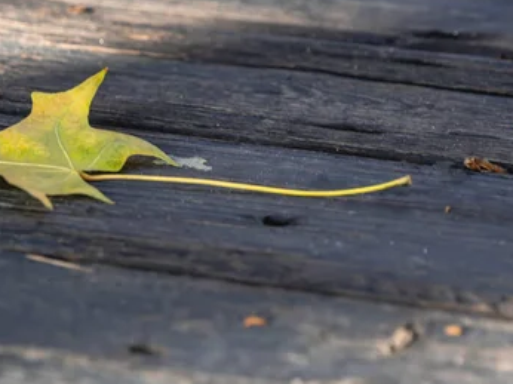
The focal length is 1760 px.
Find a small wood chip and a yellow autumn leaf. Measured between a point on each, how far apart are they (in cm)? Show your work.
Small wood chip: pixel (57, 263), depth ~ 44.0 cm
Yellow autumn leaf: pixel (36, 150), depth ~ 48.8 cm
Difference across the image ~ 2.9 cm
Depth difference = 48.8 - 44.0 = 4.8 cm
Straight-line distance = sqrt(difference across the image**2 + depth difference**2) = sqrt(2.9**2 + 4.8**2) = 5.6 cm
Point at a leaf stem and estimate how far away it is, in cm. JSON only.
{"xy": [255, 187], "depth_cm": 48.7}
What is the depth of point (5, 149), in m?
0.489
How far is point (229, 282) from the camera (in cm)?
43.4
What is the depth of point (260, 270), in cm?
44.1
